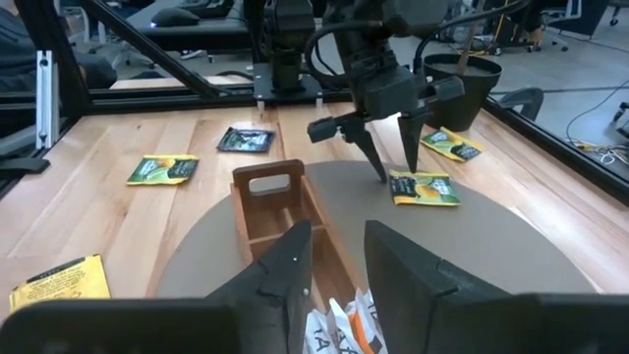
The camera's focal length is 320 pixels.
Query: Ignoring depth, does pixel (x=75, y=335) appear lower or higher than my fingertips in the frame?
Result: Lower.
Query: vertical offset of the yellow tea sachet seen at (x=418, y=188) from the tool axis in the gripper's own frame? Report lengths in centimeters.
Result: Down 9.1 cm.
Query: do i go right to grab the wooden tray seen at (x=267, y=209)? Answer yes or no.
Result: No.
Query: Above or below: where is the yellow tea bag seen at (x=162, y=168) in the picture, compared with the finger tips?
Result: Above.
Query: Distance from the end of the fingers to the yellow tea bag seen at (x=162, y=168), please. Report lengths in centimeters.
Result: 36.9 cm.
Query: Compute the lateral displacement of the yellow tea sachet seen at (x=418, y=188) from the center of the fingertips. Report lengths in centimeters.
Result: Right 11.8 cm.
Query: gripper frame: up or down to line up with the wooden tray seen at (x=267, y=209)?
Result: Down.
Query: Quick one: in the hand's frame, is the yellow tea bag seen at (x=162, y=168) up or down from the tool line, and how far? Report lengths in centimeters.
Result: Down 7.7 cm.
